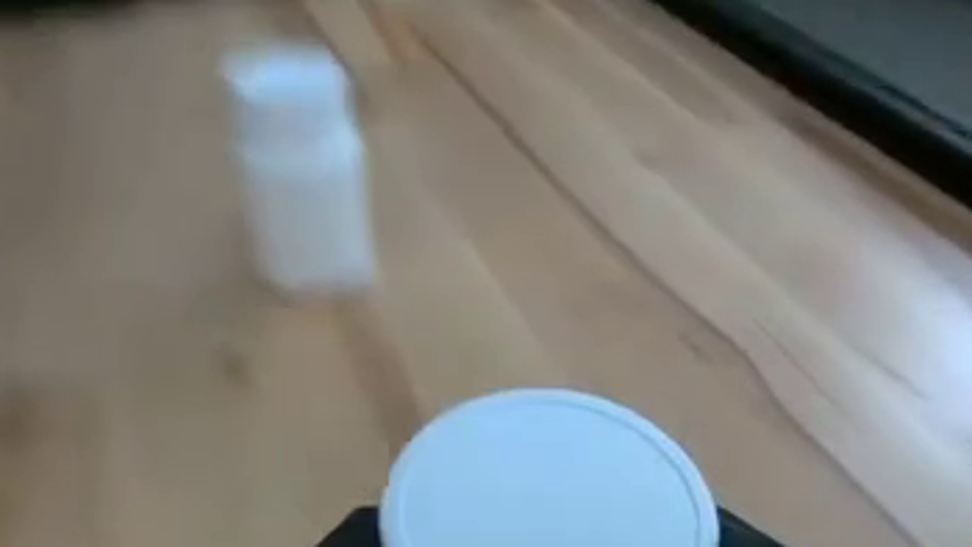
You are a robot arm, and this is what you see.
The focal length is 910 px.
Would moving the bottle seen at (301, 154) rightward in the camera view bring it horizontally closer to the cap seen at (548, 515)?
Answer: yes
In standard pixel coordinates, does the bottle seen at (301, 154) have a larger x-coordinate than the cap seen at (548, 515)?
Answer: no
